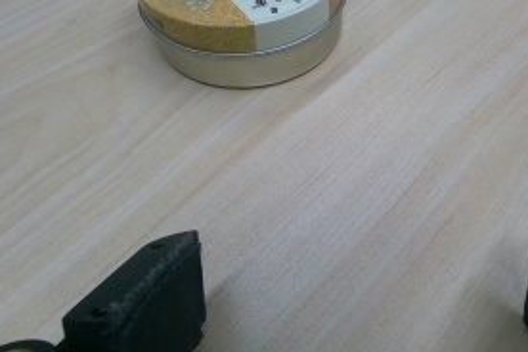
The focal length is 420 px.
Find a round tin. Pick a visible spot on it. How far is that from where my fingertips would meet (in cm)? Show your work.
Where the fingertips would meet: at (366, 253), depth ≈ 11.2 cm
Round tin: at (238, 43), depth ≈ 12.3 cm
Ahead = object depth - fingertip depth = 12.3 - 11.2 = 1.1 cm
Right of the fingertips ≈ -3.7 cm
Down from the fingertips ≈ -6.2 cm
Distance = √(ahead² + right² + down²) = √(1.1² + (-3.7)² + (-6.2)²) = 7.3 cm
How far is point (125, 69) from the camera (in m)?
0.145
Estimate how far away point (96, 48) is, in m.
0.150
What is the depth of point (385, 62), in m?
0.147
